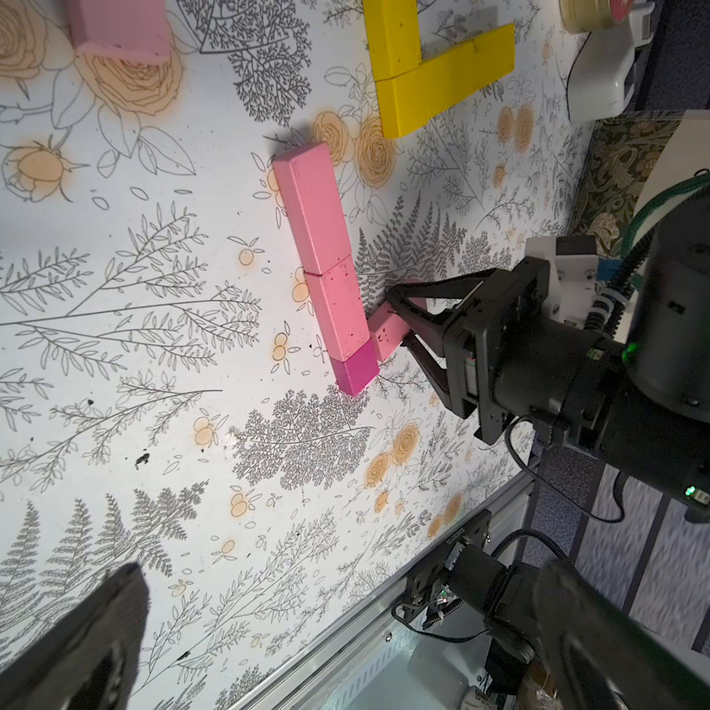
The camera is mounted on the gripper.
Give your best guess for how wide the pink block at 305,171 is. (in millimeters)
31 mm

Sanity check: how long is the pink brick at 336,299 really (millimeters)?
57 mm

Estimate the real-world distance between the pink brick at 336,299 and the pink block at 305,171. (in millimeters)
71 mm

